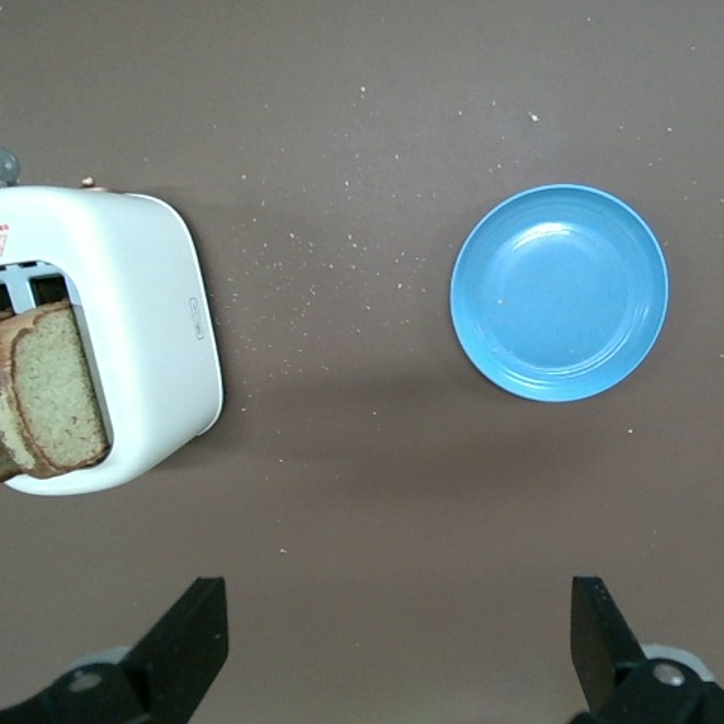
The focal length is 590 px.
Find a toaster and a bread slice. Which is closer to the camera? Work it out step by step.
Toaster: at (109, 252), depth ≈ 40.6 cm
Bread slice: at (38, 391), depth ≈ 36.2 cm
Compare the depths: 36.2 < 40.6
Closer to the camera: bread slice
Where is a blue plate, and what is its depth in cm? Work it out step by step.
Position in the image: (558, 293)
Edge pixels: (451, 292), (667, 292)
Size in the image = 667 - 451 = 216 px
Real size ≈ 19.7 cm
Distance from the camera = focal length * real size / size in the image = 590 * 19.7 / 216 = 53.8 cm
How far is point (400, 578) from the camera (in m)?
0.62
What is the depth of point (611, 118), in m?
0.52
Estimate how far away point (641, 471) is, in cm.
59.2
